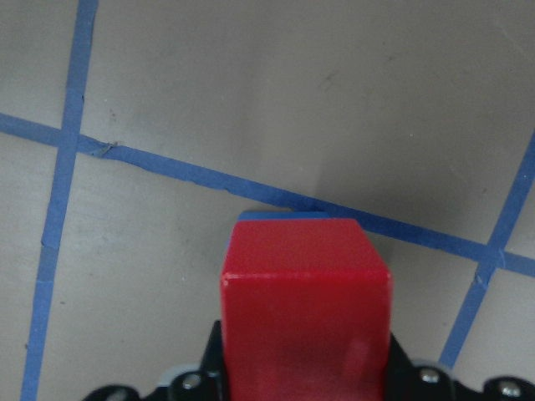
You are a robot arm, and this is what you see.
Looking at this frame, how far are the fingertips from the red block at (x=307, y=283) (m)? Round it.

0.05 m

